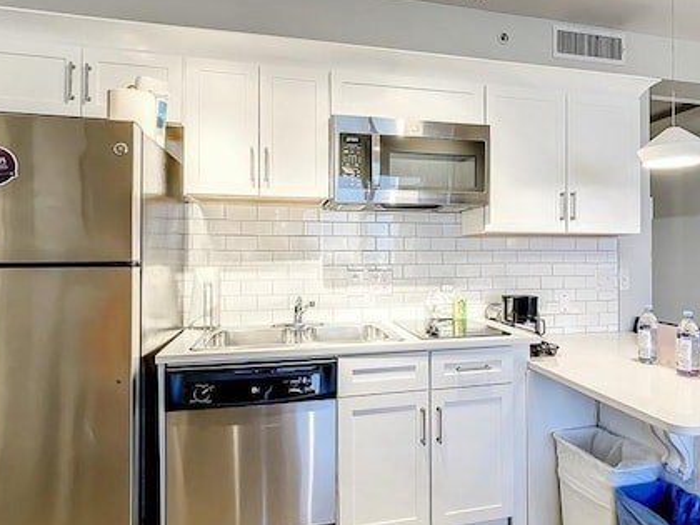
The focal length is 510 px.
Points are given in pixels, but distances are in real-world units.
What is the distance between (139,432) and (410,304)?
1470mm

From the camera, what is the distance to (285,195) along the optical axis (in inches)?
95.9

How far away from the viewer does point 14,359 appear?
5.97 feet

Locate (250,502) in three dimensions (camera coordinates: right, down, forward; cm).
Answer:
(-38, 96, 217)

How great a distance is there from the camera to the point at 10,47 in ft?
7.41

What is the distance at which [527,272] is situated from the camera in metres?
2.96

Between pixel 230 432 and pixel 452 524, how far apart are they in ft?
3.50

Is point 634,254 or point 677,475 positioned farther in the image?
point 634,254

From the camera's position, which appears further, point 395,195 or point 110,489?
point 395,195

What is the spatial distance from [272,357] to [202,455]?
0.46m

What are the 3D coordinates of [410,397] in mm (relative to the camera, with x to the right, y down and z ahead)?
(277, 591, 2267)

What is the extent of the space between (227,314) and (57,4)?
5.55ft

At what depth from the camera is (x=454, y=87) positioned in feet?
8.27

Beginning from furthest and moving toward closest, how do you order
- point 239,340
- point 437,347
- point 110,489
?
point 239,340
point 437,347
point 110,489

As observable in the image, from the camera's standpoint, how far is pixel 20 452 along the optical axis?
6.03ft

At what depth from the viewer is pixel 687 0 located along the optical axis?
264cm

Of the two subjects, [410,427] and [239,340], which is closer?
[410,427]

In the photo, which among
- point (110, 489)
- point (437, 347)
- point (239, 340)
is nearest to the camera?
point (110, 489)

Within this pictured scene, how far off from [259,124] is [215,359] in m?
1.06

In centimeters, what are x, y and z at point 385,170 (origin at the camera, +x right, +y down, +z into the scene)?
(18, -44, 241)

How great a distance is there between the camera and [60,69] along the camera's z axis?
2.28 meters

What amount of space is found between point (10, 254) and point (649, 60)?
3531 millimetres

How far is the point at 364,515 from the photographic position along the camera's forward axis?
2.26 meters
